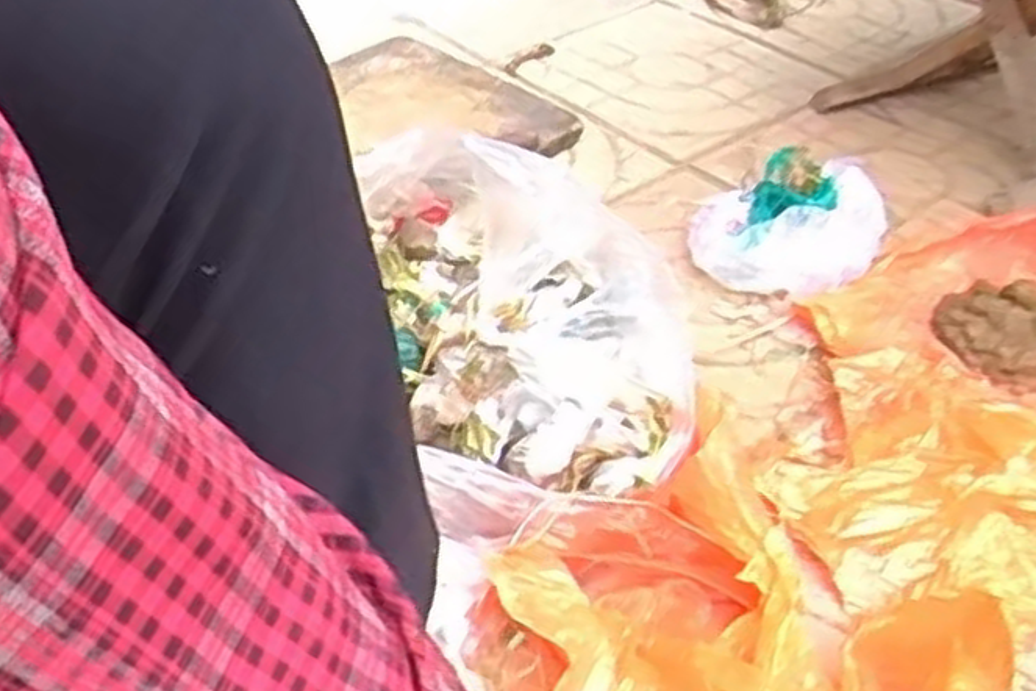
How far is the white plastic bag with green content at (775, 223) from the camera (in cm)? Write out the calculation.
Edges: (687, 227), (888, 225)
Real size ≈ 17.2 cm
Apparent size = √((888 - 687)² + (227 - 225)²) = 201 px
Focal length ≈ 1080 px
Depth = focal length · real size / apparent size = 1080 · 17.2 / 201 = 92.4 cm
